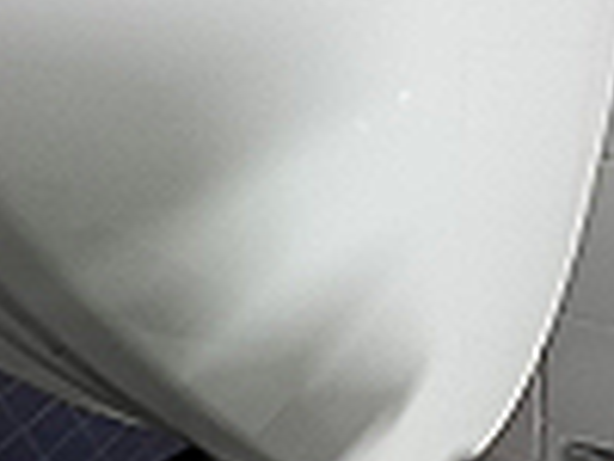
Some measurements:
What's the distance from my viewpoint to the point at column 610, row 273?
Around 17.6 inches.
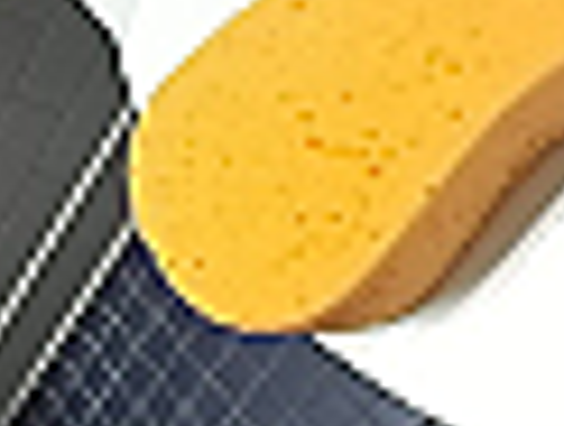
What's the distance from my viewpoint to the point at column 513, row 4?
Around 9.9 inches.
